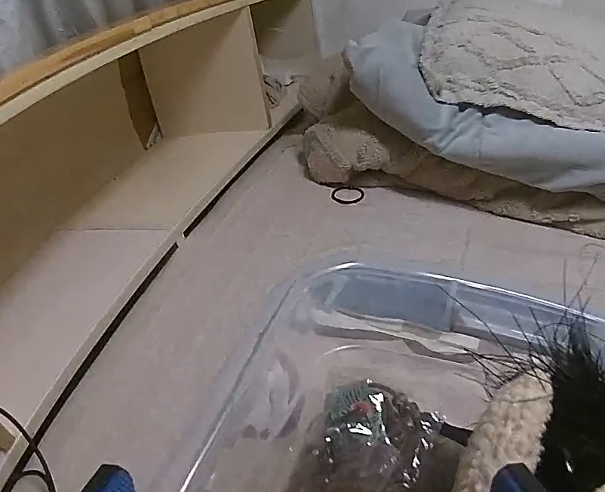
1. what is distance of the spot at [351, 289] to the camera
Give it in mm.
roughly 250 millimeters
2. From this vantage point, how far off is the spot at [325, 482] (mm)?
roughly 175 millimeters
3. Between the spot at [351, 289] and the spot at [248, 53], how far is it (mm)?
roughly 650 millimeters
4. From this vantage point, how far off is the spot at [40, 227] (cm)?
roughly 65.1 centimeters
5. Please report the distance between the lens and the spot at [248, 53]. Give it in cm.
roughly 77.1 centimeters
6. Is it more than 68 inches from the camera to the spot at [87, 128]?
no
